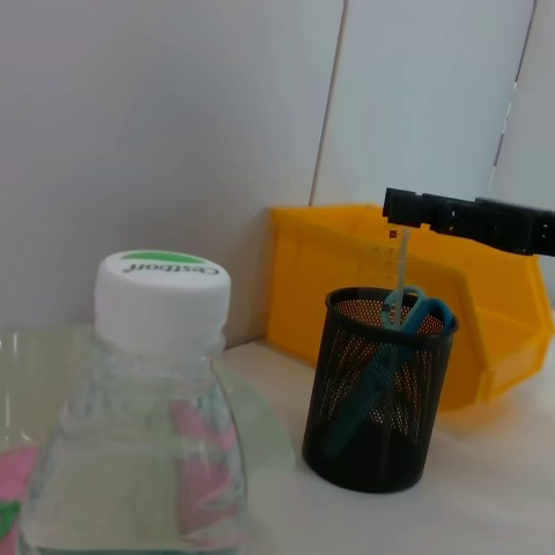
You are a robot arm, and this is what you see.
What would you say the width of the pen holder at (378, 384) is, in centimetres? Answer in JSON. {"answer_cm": 7.6}
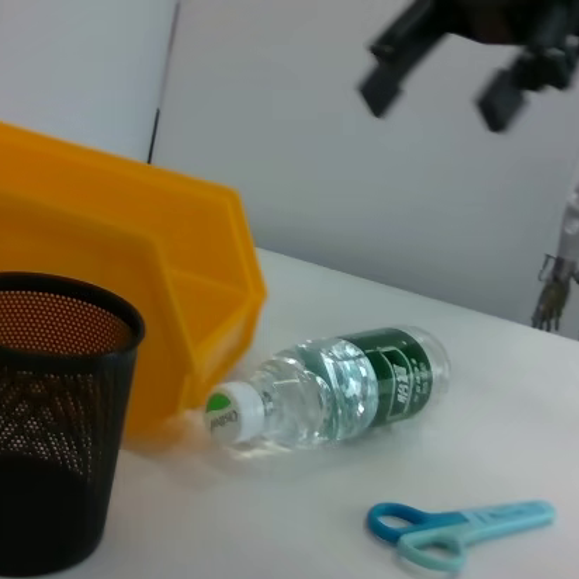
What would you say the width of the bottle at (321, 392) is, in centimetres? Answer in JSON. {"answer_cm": 6.0}
